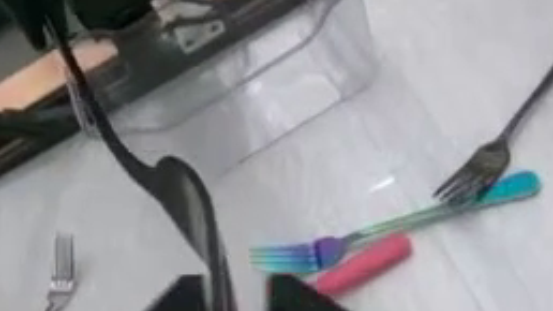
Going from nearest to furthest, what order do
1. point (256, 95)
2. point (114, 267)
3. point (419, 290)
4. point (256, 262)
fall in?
point (419, 290)
point (256, 262)
point (114, 267)
point (256, 95)

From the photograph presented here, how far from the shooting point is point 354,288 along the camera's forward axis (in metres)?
0.500

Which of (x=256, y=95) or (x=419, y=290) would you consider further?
(x=256, y=95)

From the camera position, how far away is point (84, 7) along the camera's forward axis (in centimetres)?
63.6

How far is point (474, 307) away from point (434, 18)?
28.2cm

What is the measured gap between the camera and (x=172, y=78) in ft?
2.390

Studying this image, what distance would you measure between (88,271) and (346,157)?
0.810ft

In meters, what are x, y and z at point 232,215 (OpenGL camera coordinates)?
(-0.039, -0.051, -0.583)

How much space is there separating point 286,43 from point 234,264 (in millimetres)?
249

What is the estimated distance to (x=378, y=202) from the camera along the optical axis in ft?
1.766

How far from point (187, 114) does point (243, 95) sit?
6.0 cm

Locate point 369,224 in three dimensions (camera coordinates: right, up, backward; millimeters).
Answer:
(66, -51, -529)

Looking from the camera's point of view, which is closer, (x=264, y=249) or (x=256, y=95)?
(x=264, y=249)

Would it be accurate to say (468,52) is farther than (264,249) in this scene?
Yes

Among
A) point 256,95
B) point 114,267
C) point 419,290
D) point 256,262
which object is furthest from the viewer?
point 256,95

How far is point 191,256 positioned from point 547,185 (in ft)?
0.883

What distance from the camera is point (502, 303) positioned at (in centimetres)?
45.7

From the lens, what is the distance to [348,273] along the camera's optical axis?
50.1cm

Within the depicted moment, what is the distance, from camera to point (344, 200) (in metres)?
0.551

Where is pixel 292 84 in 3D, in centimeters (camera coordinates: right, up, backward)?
(1.2, 6.5, -65.7)

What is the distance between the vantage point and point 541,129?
0.529 meters

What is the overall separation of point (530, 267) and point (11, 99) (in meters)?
0.618

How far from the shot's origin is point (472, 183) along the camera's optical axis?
1.688 feet
